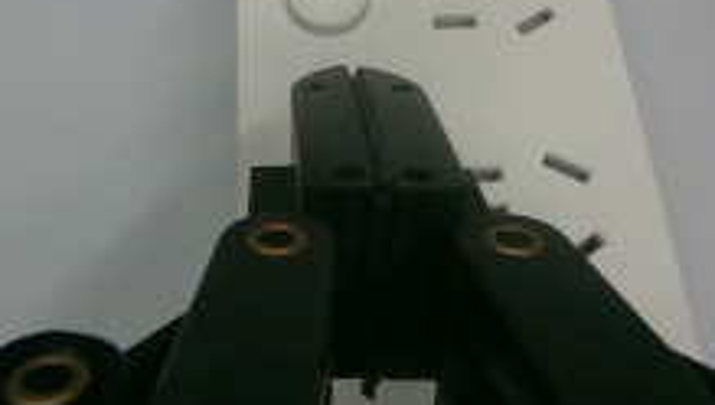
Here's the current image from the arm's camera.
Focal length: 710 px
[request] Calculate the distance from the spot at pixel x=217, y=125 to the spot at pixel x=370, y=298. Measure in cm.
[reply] About 7.9 cm.
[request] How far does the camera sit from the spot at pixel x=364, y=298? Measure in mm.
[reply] About 85 mm.
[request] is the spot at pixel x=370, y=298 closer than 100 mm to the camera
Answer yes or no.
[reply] Yes.
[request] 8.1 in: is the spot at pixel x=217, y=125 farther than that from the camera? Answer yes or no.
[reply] No.
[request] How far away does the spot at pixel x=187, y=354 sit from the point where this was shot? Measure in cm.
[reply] About 6.0 cm.
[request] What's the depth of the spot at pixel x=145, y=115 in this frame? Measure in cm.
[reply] About 15.2 cm.
